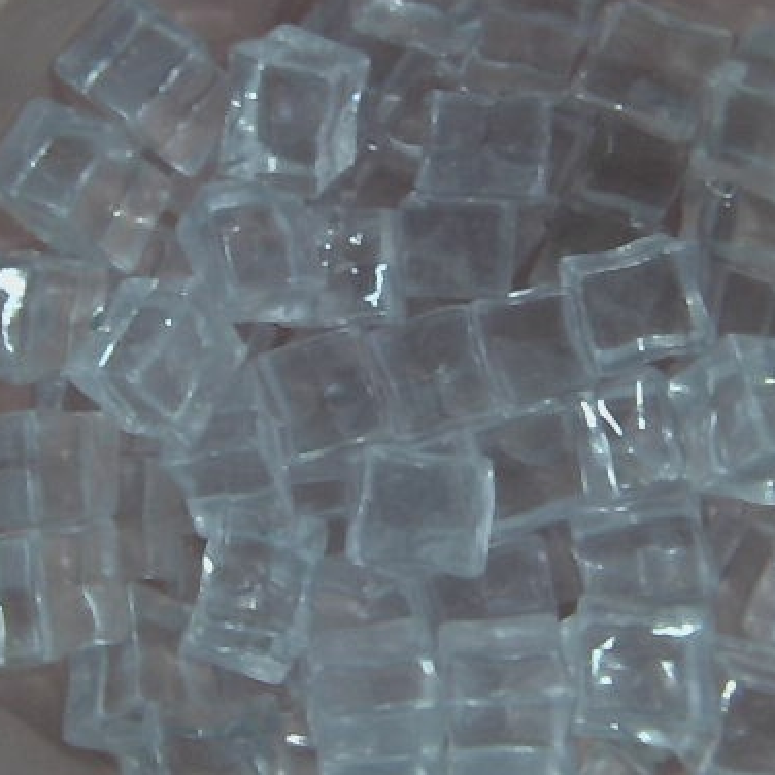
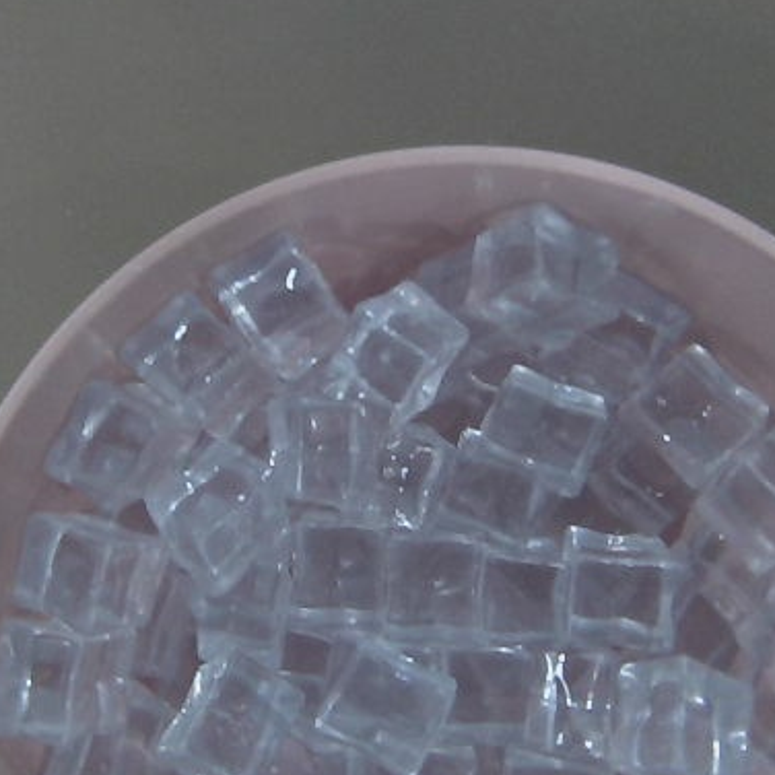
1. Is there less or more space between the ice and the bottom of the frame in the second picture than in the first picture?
less
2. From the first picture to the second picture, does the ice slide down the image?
yes
